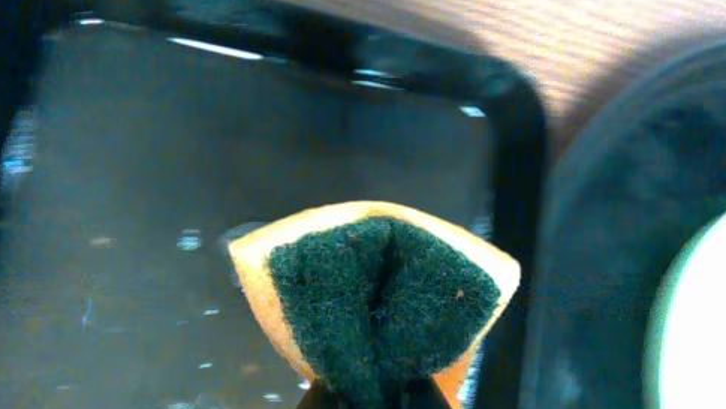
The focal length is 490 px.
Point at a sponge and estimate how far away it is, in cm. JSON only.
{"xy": [379, 288], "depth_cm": 9.6}
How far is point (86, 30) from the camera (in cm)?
17.2
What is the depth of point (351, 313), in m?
0.092
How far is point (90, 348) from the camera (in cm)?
16.5
